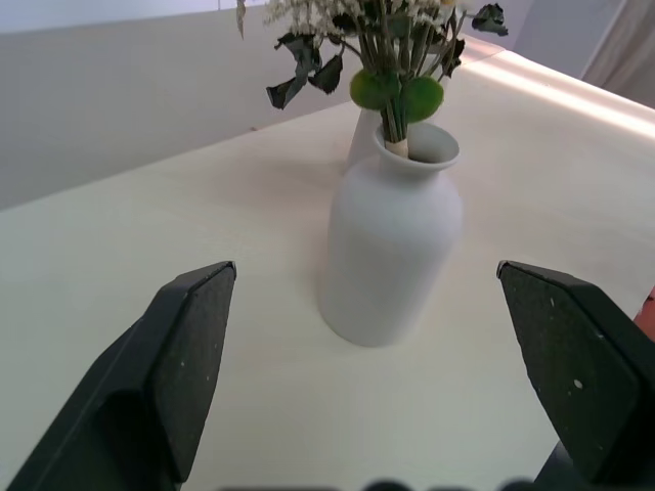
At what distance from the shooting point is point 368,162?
0.22 metres

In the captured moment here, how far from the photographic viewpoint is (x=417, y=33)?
0.592ft

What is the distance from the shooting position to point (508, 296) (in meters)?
0.10

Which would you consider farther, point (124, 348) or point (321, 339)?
point (321, 339)

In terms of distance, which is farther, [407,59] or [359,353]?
[359,353]

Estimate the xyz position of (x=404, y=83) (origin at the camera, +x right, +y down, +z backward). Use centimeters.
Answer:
(3.7, -8.0, -19.3)

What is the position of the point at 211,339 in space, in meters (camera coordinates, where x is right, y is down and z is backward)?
(-0.024, 0.019, -0.084)

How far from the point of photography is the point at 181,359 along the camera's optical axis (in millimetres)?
68

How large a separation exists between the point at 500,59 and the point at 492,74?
7.9 centimetres

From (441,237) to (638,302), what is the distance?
245 millimetres

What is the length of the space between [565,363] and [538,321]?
11 millimetres

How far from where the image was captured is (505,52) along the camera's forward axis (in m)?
0.76

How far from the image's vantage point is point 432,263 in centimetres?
21.3

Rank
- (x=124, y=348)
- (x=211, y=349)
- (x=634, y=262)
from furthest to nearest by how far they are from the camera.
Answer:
(x=634, y=262) > (x=211, y=349) > (x=124, y=348)

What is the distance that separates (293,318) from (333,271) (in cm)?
5.2

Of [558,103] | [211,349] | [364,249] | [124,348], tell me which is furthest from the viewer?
[558,103]

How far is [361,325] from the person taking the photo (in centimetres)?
25.3

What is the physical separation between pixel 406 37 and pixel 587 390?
16.4 centimetres

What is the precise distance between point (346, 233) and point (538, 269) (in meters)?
0.14

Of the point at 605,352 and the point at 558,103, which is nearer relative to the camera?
the point at 605,352

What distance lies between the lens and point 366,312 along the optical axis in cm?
24.3

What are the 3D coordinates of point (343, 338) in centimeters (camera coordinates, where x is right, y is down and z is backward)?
(1.0, 6.0, -26.8)

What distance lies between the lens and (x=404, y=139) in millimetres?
210
